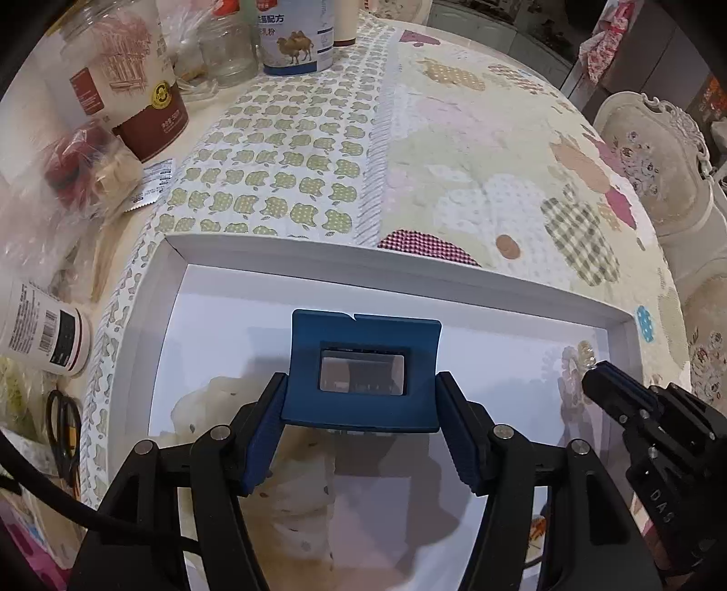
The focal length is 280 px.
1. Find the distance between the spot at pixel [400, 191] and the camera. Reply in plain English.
The spot at pixel [400, 191] has a depth from the camera of 19.5 centimetres.
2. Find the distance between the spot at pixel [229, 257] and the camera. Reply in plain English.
The spot at pixel [229, 257] has a depth from the camera of 14.8 centimetres.
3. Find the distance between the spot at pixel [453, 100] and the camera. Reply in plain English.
The spot at pixel [453, 100] has a depth from the camera of 26.4 centimetres.
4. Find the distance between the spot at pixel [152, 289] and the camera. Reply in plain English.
The spot at pixel [152, 289] has a depth from the camera of 12.7 centimetres.
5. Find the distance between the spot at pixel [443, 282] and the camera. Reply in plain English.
The spot at pixel [443, 282] has a depth from the camera of 14.9 centimetres.
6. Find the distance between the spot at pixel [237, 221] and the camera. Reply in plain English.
The spot at pixel [237, 221] has a depth from the camera of 17.4 centimetres.
